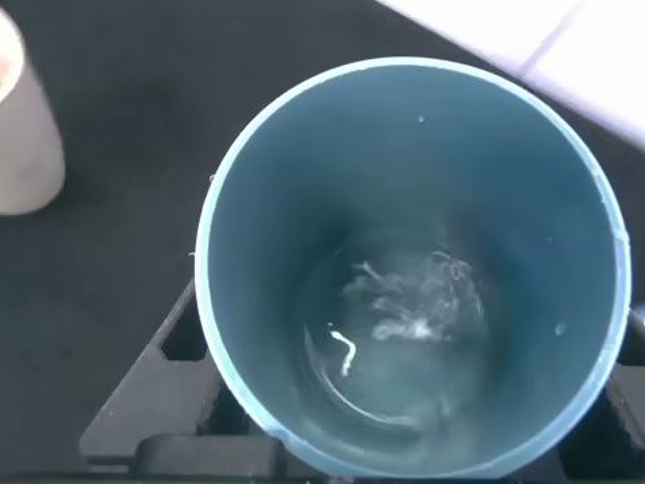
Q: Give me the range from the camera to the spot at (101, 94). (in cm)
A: ~31 cm
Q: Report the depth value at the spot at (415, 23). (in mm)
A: ~393 mm
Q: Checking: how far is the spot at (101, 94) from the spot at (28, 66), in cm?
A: ~11 cm
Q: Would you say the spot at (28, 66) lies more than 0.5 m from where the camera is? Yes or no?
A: No
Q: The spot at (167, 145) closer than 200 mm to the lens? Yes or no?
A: No
